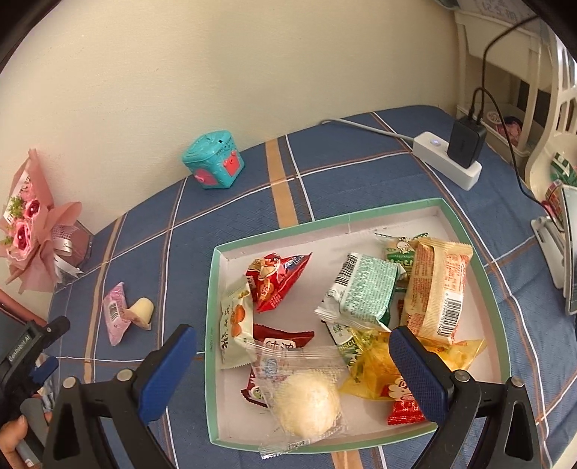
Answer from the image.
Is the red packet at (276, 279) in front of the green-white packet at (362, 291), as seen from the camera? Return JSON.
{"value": false}
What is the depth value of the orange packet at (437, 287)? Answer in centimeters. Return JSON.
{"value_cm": 15.5}
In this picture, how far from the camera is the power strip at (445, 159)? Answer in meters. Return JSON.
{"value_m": 0.273}
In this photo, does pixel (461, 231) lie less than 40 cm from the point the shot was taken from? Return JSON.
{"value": true}
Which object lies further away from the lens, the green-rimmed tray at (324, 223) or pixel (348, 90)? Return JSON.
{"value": "pixel (348, 90)"}
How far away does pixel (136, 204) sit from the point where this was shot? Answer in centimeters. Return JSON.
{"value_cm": 49.8}
